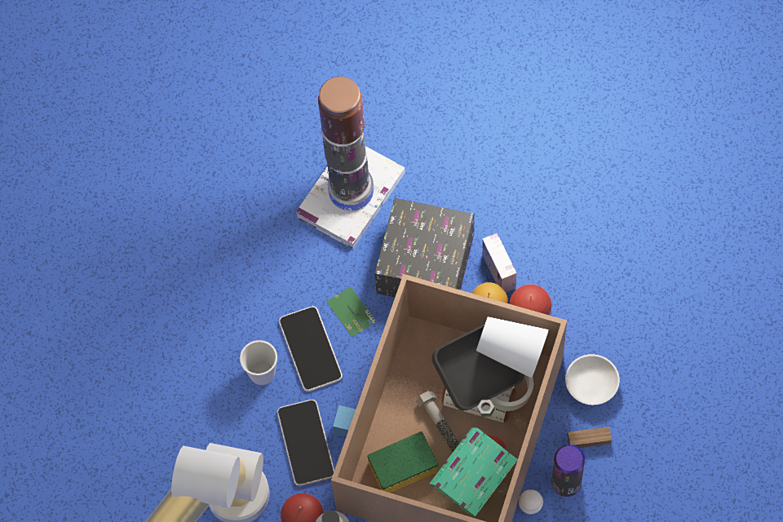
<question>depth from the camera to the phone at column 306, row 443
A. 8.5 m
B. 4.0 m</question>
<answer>B.</answer>
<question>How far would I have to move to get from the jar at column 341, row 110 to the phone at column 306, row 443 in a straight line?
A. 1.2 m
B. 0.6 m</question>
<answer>B.</answer>
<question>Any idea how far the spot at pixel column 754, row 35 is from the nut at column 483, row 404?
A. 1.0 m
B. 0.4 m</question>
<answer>A.</answer>
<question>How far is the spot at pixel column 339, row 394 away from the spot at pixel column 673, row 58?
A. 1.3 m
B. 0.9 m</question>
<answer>B.</answer>
